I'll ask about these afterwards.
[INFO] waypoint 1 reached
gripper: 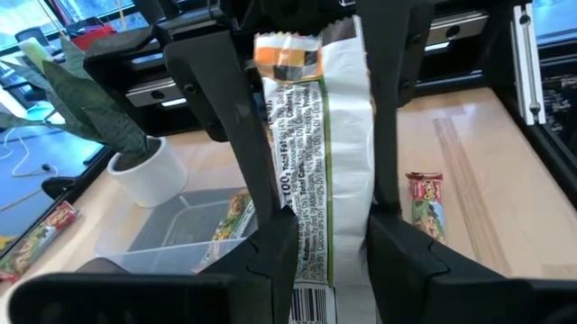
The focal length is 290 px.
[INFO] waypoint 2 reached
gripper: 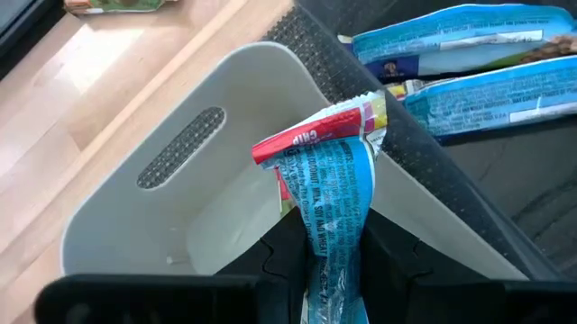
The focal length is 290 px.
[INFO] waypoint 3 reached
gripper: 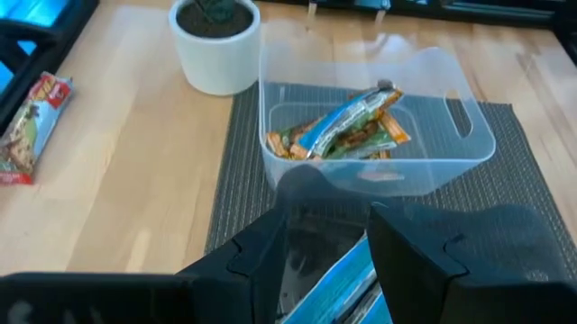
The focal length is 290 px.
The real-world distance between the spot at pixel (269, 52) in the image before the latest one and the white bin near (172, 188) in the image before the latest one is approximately 97 mm.
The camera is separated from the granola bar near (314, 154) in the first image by 91 mm.
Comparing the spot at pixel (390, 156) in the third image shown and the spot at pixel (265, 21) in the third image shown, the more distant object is the spot at pixel (265, 21) in the third image shown.
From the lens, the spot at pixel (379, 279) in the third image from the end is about 80 mm away.
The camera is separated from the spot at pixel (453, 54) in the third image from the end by 155 mm.
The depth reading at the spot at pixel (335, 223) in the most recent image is 272 mm.
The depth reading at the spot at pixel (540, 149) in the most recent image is 347 mm.
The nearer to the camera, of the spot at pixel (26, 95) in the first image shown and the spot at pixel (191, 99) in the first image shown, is the spot at pixel (191, 99) in the first image shown.
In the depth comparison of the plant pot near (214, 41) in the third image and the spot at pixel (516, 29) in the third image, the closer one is the plant pot near (214, 41) in the third image.
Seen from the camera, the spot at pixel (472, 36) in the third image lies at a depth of 454 mm.
